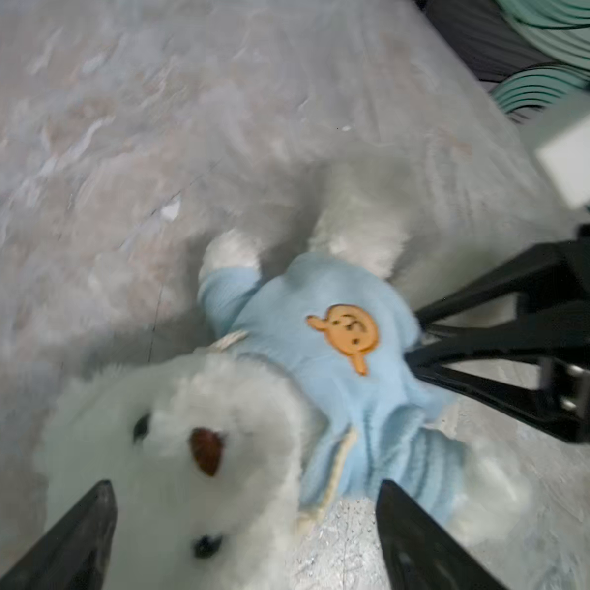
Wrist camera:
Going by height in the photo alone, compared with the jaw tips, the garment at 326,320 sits higher.
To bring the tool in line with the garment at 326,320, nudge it right.
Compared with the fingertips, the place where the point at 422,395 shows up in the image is higher.
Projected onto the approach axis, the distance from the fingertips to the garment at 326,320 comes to 9.5 cm.
